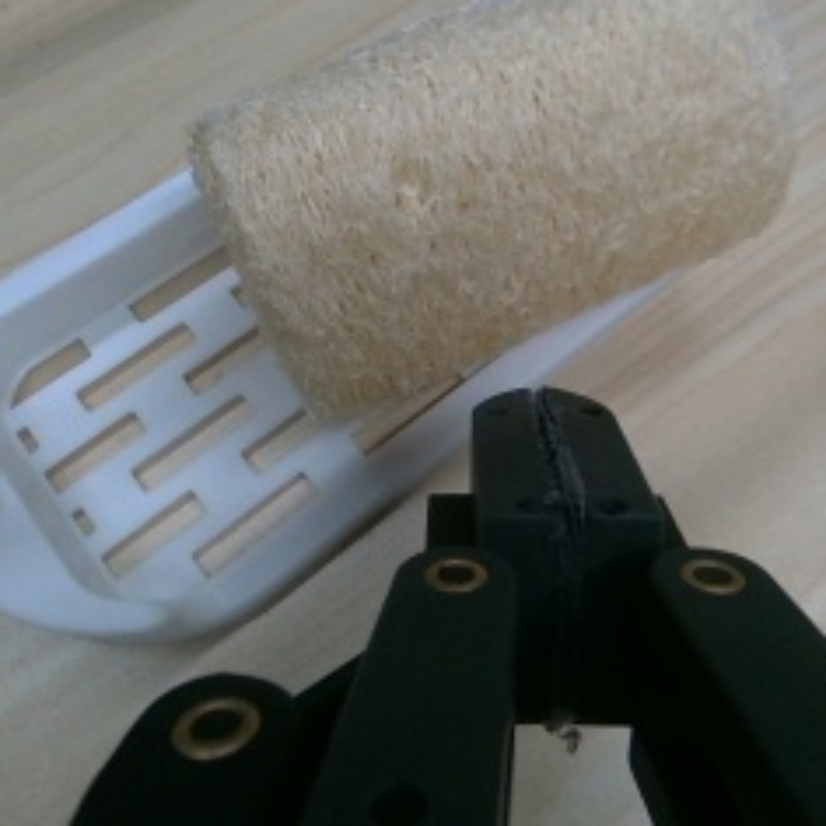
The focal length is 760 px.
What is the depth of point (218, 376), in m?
0.132
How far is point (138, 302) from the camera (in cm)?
13.6
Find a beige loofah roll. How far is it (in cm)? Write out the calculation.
Location: (533, 152)
Opposite edges: (243, 280), (779, 56)
Apparent span = sqrt((779 - 243)^2 + (280 - 56)^2) = 581 px
Physical span ≈ 7.7 cm
Distance = focal length * physical span / apparent span = 760 * 7.7 / 581 = 10.1 cm
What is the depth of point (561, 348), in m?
0.135
